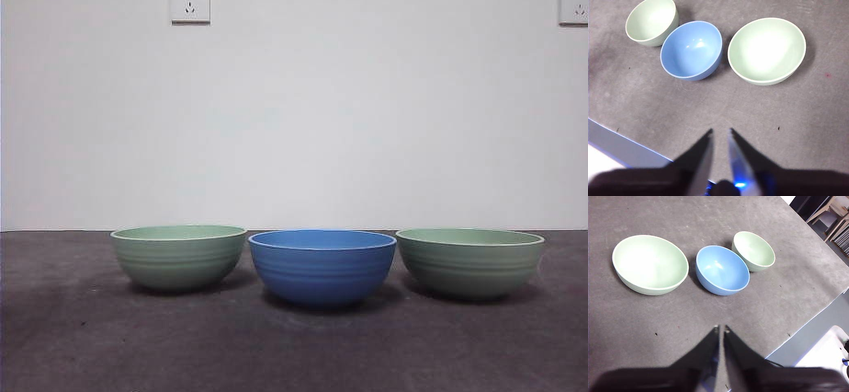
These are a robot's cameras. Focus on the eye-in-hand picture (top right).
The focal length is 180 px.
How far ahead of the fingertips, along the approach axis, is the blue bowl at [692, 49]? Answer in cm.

Still 33.1 centimetres.

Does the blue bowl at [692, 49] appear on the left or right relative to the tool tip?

Pretty sure it's left.

